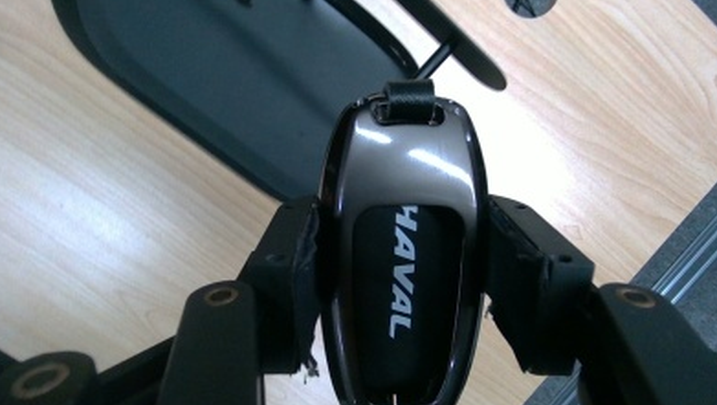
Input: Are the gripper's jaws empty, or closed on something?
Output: Closed on something
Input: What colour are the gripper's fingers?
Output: The gripper's fingers are black.
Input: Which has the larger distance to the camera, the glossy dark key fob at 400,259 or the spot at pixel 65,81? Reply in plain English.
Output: That's the spot at pixel 65,81.
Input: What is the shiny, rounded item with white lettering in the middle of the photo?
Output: It is a car key fob in a glossy case.
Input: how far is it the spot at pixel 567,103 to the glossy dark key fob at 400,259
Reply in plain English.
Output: Looks like 318 millimetres.
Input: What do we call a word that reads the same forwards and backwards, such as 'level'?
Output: It is called a palindrome.
